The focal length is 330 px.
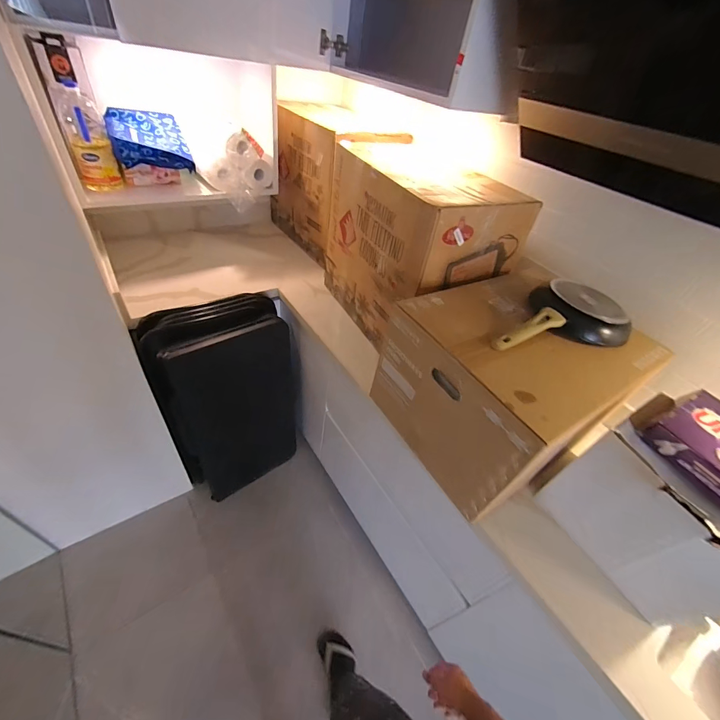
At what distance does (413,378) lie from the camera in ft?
2.575

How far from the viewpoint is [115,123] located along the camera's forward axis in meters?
1.070

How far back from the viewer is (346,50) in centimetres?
104.0

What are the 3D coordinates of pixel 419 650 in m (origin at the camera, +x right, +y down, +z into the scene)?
(0.207, 1.017, 1.173)

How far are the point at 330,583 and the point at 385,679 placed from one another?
0.348 meters

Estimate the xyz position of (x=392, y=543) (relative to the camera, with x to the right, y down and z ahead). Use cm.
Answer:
(13.0, 72.3, 131.9)

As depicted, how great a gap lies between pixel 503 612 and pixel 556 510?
1.837 feet

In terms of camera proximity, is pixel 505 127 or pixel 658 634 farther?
pixel 505 127

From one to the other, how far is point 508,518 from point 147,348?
3.679 feet

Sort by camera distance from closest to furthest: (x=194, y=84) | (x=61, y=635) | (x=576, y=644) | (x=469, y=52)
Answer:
(x=576, y=644) → (x=469, y=52) → (x=61, y=635) → (x=194, y=84)

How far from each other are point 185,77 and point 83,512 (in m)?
1.575

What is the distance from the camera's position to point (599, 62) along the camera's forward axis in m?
1.018

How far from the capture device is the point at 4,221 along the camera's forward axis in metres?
0.672

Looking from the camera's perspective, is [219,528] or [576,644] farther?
[219,528]

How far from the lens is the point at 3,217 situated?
2.192 feet

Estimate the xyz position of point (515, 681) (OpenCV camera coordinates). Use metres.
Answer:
(0.469, 0.970, 1.009)

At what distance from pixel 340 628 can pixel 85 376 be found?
123.1cm

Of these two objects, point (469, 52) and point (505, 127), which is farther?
point (505, 127)

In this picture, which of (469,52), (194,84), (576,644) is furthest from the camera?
(194,84)

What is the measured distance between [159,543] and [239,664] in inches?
19.98

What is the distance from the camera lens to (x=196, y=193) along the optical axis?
1309 millimetres

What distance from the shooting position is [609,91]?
1.018 m

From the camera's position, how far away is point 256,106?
4.372ft
